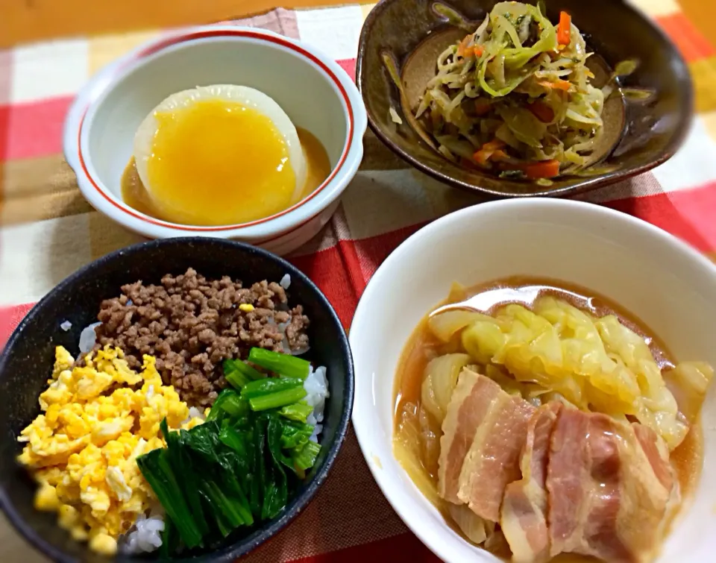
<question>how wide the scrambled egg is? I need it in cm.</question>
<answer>around 6.7 cm</answer>
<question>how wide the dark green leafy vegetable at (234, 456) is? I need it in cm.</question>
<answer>around 5.0 cm</answer>
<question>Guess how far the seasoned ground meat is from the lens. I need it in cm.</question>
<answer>around 31.9 cm</answer>
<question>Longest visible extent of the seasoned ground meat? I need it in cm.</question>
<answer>around 8.1 cm</answer>
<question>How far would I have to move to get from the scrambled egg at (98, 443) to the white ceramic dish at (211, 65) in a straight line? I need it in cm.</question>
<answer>around 19.8 cm</answer>
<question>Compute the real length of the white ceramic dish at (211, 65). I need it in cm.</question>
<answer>around 13.9 cm</answer>
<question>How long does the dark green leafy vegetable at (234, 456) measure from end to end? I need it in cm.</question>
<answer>around 8.2 cm</answer>
